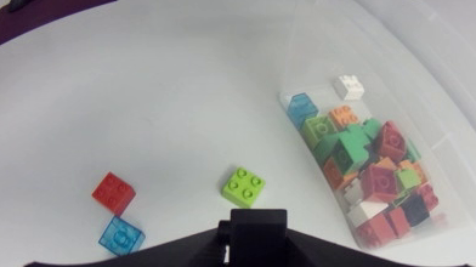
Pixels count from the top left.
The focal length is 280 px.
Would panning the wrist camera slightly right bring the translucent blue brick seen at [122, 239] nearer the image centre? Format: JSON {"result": "no"}
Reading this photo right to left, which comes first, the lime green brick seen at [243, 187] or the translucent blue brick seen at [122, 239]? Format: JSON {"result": "the lime green brick"}
